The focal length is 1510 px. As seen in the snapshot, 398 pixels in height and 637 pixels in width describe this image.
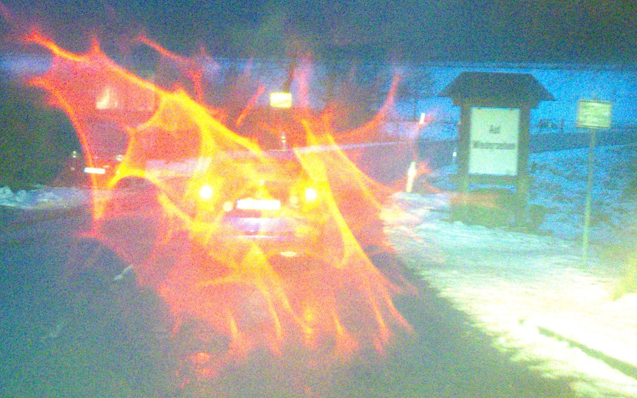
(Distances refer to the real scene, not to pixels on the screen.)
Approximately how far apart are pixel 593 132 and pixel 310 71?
49545 millimetres

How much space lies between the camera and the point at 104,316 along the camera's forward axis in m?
13.5

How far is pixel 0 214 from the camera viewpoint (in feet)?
88.7

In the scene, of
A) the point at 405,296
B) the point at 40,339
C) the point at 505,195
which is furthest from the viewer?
the point at 505,195

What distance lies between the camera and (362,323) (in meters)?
13.7

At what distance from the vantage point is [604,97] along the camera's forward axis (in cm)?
1907

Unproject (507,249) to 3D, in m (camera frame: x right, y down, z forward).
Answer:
(3.05, 0.81, 24.36)

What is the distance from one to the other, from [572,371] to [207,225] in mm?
8276

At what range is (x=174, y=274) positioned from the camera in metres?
18.1

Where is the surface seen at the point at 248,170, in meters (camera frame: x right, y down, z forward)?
(-0.83, -0.34, 18.02)

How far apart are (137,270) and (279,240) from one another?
1.78m

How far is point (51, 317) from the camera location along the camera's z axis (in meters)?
13.5

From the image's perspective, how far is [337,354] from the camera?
37.3 feet

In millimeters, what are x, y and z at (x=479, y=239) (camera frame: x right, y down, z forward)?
(2698, 667, 25383)

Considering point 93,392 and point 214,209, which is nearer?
point 93,392

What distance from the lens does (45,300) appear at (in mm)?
15224

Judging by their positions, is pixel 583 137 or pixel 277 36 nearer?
pixel 583 137

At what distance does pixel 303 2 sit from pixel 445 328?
5566 centimetres

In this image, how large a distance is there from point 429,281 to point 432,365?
23.7ft

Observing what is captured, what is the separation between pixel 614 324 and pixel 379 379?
2989 millimetres

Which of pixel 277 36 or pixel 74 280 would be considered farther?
pixel 277 36

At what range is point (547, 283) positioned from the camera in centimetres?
1747

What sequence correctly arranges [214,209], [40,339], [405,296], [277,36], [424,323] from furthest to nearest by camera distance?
[277,36], [214,209], [405,296], [424,323], [40,339]
